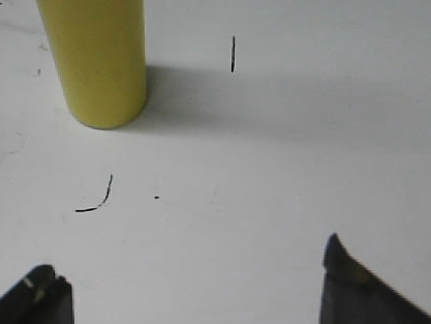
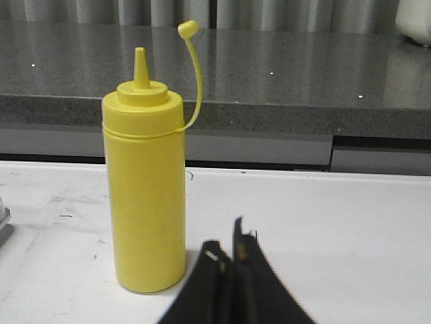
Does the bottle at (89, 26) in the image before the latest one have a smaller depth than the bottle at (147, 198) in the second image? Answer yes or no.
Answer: Yes
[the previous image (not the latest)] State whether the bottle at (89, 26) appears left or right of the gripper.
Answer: Left
